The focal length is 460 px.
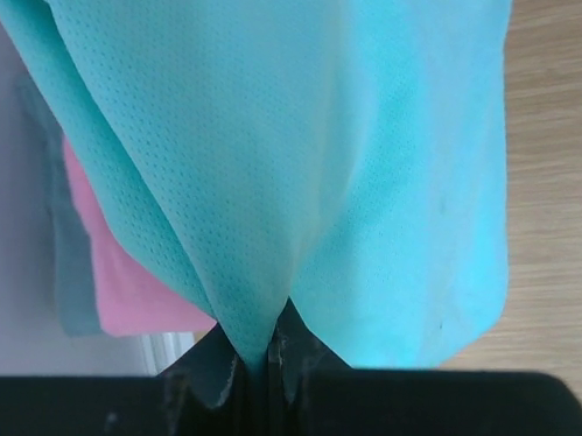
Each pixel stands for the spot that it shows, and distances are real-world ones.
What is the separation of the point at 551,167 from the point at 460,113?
0.154 metres

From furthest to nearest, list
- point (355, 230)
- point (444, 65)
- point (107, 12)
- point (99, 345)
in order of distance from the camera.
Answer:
1. point (99, 345)
2. point (444, 65)
3. point (355, 230)
4. point (107, 12)

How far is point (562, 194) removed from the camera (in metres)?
0.332

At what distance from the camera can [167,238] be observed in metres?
0.109

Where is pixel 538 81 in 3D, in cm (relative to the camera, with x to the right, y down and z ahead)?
(16.9, -9.4, 32.3)

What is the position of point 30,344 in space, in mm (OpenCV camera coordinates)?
(-184, 89, 310)

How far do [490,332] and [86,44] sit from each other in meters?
0.349

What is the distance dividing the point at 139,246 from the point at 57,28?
0.167 feet

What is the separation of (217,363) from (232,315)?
26 millimetres

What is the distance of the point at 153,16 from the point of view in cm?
10.7

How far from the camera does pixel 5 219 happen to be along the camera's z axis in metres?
0.300

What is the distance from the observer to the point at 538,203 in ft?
1.102

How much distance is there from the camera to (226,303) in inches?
4.17

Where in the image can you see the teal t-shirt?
[365,168]

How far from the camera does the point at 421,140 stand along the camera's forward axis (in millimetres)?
203

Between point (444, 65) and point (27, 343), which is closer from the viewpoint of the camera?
point (444, 65)

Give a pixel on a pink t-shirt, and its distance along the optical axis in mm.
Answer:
[132,285], 269 mm

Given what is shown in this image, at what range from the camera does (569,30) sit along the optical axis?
0.315m

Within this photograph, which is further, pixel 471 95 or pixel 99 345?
pixel 99 345
